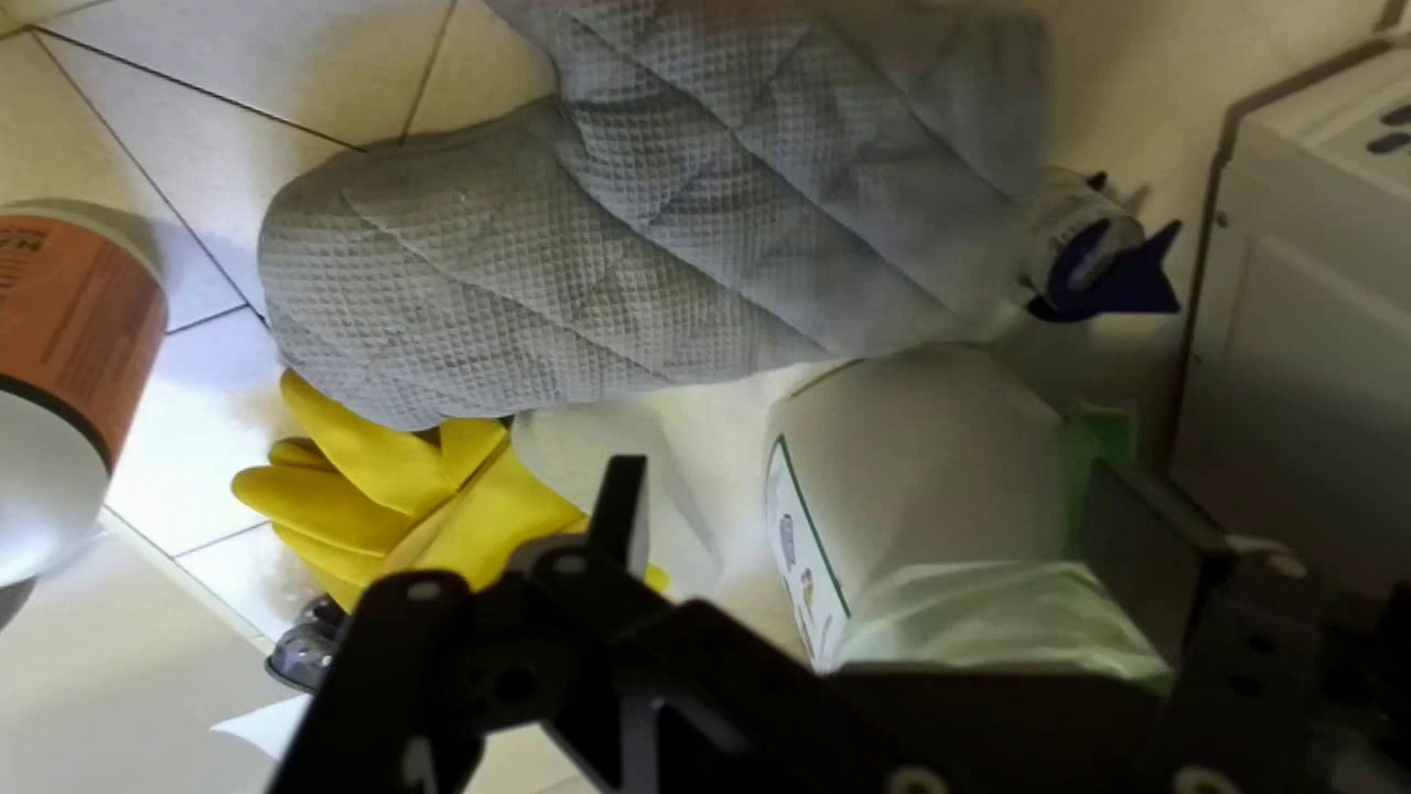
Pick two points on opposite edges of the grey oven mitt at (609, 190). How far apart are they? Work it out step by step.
Physical size: about 30.8 cm
Endpoints: (260, 244), (1042, 125)
Size in the image = sqrt((1042 - 260)^2 + (244 - 125)^2) = 791 px
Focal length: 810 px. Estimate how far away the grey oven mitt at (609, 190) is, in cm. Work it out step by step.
Depth = focal length * physical size / size in the image = 810 * 30.8 / 791 = 31.5 cm
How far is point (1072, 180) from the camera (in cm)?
39.7
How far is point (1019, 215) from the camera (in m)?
0.374
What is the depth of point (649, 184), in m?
0.307
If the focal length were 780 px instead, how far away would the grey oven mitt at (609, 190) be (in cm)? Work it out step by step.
Depth = focal length * physical size / size in the image = 780 * 30.8 / 791 = 30.4 cm
